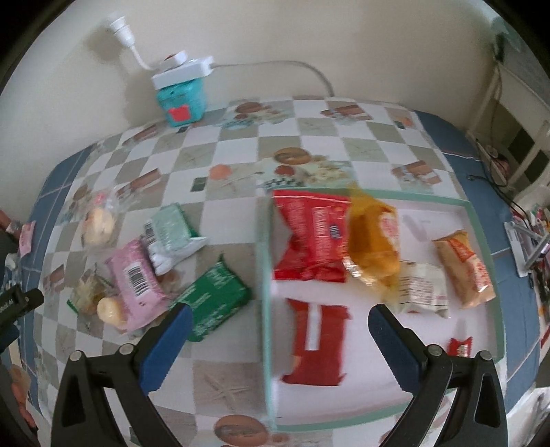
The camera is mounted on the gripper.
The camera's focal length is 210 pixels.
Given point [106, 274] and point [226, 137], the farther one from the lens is point [226, 137].
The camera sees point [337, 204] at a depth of 7.7 inches.
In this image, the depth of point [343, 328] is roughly 6.3 inches.
